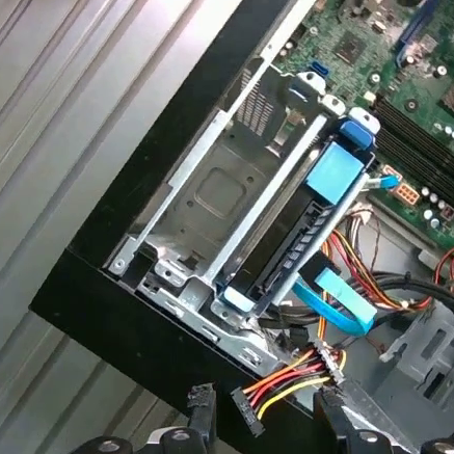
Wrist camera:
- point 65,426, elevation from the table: 0.0 in
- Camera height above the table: 14.6 in
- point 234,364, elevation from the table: 6.8 in
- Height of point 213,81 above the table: 6.8 in
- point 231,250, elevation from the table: 6.0 in
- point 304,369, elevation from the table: 6.9 in
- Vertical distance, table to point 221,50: 6.8 in
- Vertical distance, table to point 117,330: 6.9 in
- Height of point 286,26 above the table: 6.5 in
